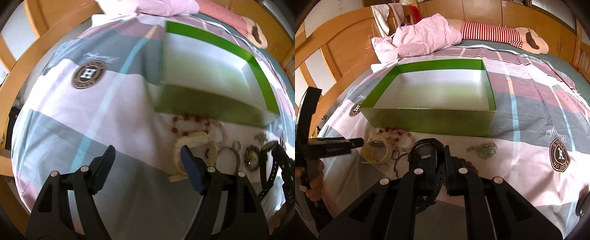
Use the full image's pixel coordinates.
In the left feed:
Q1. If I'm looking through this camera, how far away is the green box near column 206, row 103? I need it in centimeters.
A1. 13.0 centimeters

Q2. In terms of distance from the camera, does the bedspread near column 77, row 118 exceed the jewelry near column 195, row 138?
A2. Yep

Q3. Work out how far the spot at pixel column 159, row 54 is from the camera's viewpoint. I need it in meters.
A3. 0.228 meters

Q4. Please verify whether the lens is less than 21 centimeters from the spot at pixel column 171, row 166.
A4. Yep

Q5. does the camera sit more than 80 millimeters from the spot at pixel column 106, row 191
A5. Yep

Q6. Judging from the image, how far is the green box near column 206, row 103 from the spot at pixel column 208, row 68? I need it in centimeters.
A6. 15.1 centimeters

